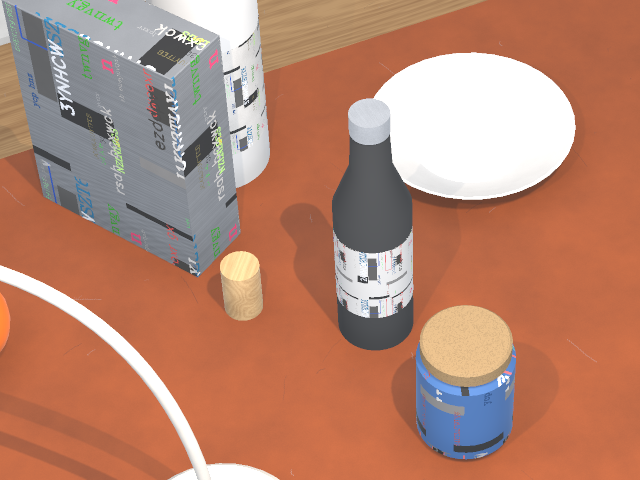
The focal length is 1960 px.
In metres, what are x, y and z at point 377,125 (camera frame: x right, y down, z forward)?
(0.041, -0.081, 1.378)

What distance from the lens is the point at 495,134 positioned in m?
1.687

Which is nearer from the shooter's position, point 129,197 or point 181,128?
point 181,128

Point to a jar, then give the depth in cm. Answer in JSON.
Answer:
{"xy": [465, 382], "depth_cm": 139.3}

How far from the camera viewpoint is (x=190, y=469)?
1.450 m

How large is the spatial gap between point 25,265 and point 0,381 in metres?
0.121

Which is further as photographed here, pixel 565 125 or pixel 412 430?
pixel 565 125

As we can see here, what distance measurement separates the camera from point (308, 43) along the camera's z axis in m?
2.707

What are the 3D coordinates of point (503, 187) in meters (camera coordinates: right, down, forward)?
(0.153, -0.044, 1.629)

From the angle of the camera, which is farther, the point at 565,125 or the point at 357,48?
the point at 357,48

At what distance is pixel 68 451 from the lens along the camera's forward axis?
58.45 inches

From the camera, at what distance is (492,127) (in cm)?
169.3

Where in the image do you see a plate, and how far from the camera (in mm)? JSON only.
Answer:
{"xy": [476, 125], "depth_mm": 1695}

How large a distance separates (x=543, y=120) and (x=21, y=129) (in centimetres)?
110.4

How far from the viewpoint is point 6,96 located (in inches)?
104.77

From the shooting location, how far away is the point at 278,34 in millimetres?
2722

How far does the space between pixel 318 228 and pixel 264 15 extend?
1166mm

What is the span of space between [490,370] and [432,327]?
0.185ft

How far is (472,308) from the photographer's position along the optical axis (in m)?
1.428
